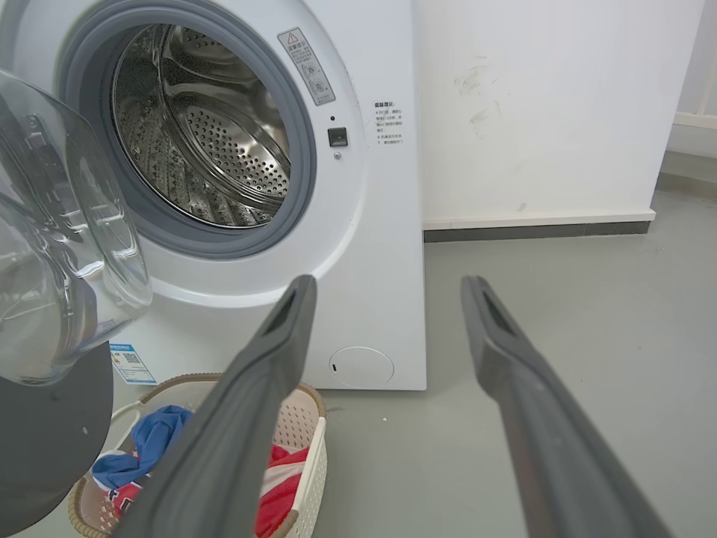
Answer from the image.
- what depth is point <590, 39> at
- 802 mm
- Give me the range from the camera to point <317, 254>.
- 543 mm
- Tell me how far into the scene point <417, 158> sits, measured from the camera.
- 426 mm
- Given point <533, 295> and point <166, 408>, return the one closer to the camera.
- Point <166, 408>
